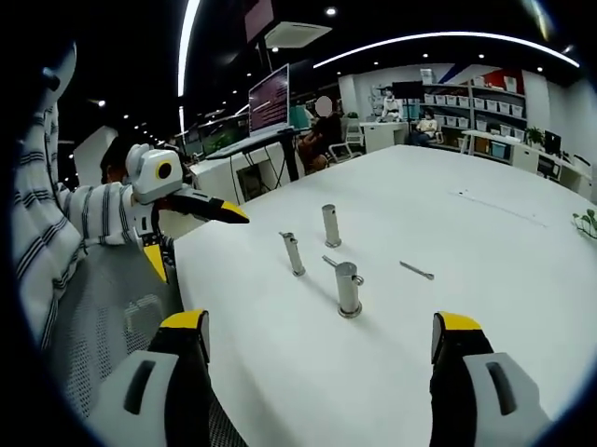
distance from camera to the back pin @ 332,225 (inches) = 11
pixel 272,263 camera distance (inches) = 12
shallower of pixel 243,283 and pixel 270,213 = pixel 243,283
pixel 409,247 z-depth (inches) = 11
pixel 464,228 depth estimate (inches) = 11
est. distance pixel 243,283 to the back pin @ 332,225 (inches) = 6
depth at pixel 396,306 (inches) = 8
